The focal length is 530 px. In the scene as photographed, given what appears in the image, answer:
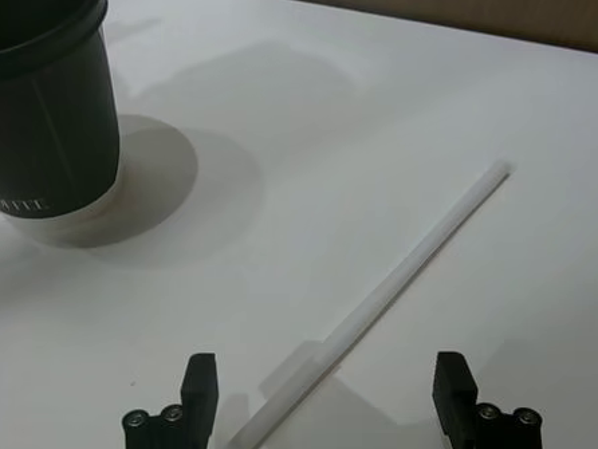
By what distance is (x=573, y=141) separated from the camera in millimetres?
294

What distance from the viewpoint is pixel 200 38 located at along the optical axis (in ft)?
1.155

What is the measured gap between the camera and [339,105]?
30.8 cm

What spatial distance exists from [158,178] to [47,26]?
4.00 inches

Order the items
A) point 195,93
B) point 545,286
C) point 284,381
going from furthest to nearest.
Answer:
point 195,93, point 545,286, point 284,381

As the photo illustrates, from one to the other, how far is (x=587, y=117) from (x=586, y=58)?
0.194ft

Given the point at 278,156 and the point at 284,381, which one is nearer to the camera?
the point at 284,381

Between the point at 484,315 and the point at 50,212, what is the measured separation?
0.192 m

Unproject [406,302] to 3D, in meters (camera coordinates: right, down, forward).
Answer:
(0.046, 0.033, 0.224)

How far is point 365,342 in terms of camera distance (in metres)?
0.211

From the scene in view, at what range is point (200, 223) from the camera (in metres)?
0.249

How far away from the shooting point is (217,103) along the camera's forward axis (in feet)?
1.008

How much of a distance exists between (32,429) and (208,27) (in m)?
0.274

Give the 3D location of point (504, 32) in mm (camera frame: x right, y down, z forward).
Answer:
(136, -127, 357)

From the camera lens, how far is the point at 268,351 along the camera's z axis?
207 millimetres

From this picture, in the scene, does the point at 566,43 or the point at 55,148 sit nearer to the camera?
the point at 55,148

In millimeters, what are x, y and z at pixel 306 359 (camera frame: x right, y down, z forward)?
(3, 54, 205)

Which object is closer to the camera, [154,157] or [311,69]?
[154,157]

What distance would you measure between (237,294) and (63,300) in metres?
0.074

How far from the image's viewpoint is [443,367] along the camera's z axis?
0.534 feet

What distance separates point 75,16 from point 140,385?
134mm

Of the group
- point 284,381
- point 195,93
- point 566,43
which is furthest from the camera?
point 566,43

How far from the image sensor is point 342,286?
22.9 cm
